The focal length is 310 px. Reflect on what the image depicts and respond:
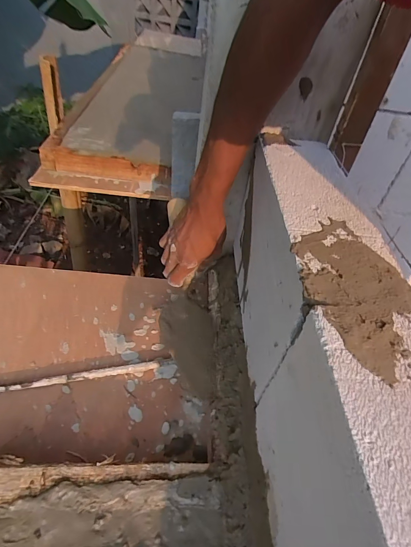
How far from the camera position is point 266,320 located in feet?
1.09

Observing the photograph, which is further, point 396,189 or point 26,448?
point 396,189

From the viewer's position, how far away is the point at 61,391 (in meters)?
0.46

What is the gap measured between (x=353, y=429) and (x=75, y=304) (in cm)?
50.9

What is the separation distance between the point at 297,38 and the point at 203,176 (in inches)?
6.69

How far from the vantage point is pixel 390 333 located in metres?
0.21

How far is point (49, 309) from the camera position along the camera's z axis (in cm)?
55.0

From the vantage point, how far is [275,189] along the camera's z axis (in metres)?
0.33

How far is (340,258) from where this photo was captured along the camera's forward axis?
0.27 meters

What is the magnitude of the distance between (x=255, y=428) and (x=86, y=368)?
27.5 cm

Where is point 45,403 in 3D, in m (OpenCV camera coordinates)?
(-0.225, 0.183, 0.441)

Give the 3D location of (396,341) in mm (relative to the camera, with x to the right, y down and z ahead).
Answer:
(130, 46, 209)

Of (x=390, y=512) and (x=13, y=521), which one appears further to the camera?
(x=13, y=521)

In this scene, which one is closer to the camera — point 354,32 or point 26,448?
point 354,32

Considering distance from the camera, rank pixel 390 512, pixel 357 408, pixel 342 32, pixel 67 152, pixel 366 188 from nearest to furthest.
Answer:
pixel 390 512, pixel 357 408, pixel 342 32, pixel 366 188, pixel 67 152

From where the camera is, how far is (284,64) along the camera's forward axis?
12.47 inches

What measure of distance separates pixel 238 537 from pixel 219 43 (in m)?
0.53

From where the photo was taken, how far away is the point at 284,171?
363 mm

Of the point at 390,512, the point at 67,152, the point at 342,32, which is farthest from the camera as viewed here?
the point at 67,152

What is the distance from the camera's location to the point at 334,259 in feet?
0.88

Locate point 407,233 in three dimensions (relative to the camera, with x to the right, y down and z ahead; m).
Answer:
(0.490, -0.096, 0.745)

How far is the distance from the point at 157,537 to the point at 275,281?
28.4 cm

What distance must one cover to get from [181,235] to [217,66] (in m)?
0.21
